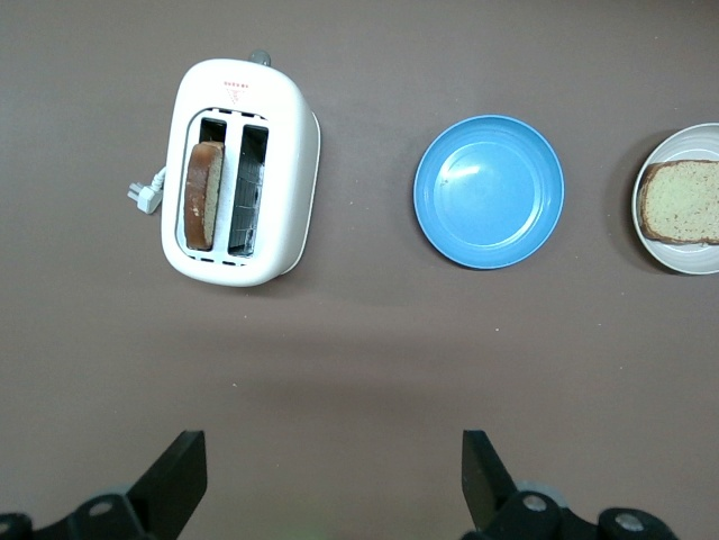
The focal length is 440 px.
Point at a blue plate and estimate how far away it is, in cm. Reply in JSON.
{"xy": [490, 180], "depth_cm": 58.3}
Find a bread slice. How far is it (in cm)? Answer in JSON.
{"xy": [680, 190], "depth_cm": 57.1}
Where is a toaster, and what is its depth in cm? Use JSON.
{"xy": [238, 106], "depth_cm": 41.9}
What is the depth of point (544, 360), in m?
0.624
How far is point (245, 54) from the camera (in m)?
0.568
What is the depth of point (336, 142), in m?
0.583
